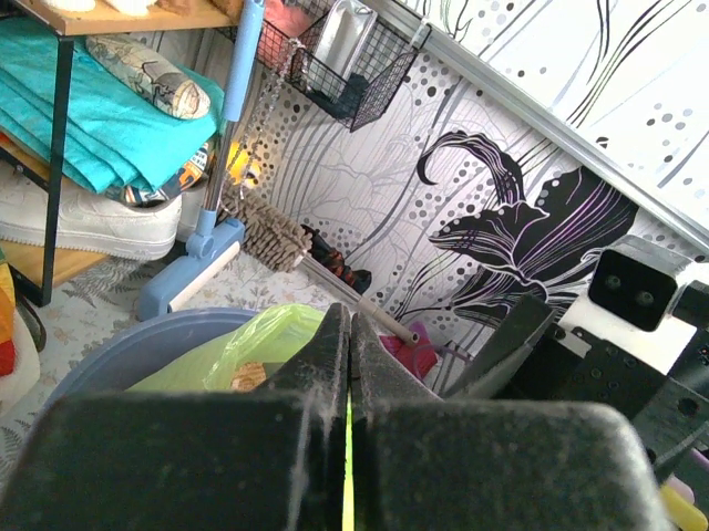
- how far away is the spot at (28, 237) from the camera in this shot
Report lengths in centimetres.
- 54.7 centimetres
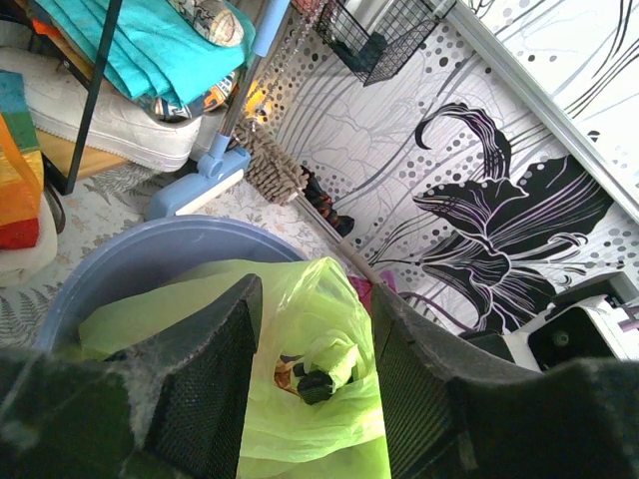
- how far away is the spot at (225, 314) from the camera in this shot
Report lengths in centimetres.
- 10.3 centimetres
